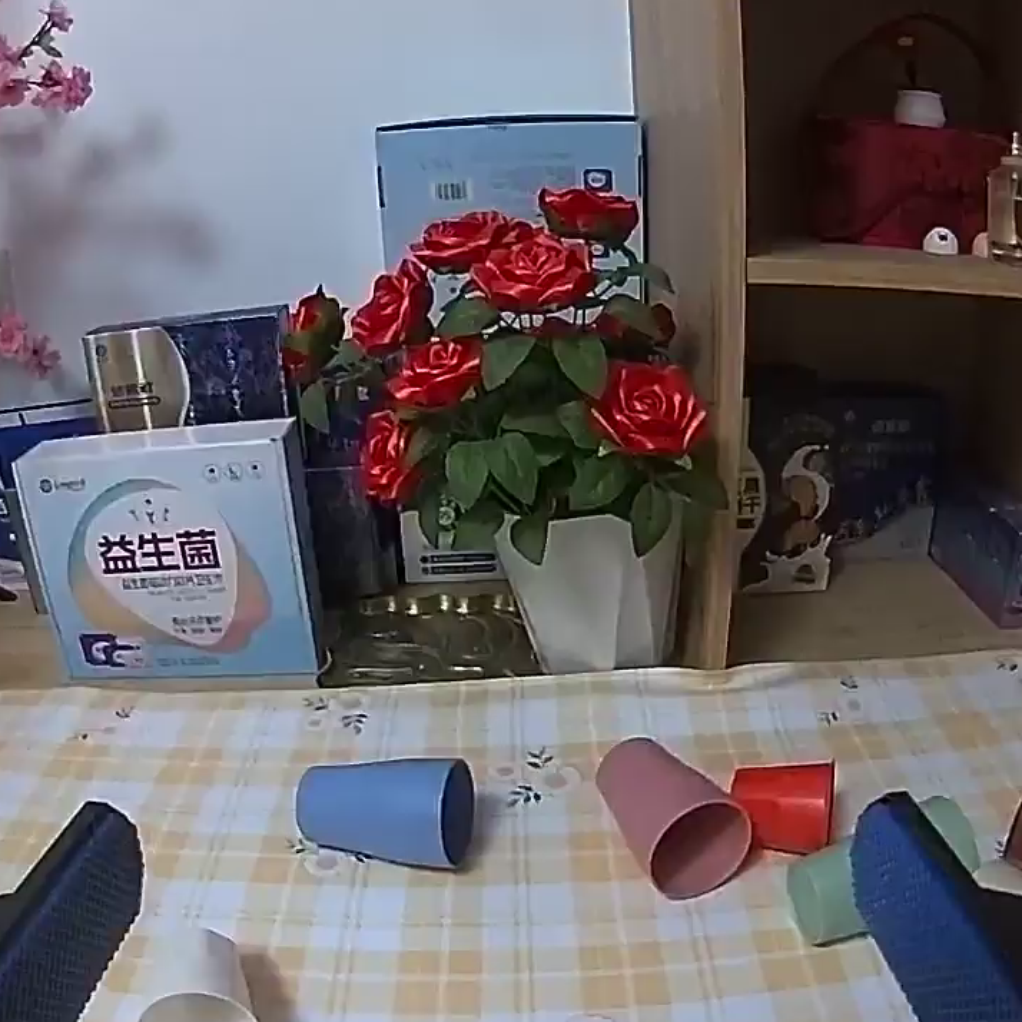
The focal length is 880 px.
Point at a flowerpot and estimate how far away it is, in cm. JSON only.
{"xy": [596, 603], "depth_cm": 72.5}
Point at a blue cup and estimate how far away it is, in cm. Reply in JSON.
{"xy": [381, 810], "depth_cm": 53.6}
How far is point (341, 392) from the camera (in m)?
0.824
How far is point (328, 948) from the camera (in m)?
0.493
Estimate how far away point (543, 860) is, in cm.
56.1
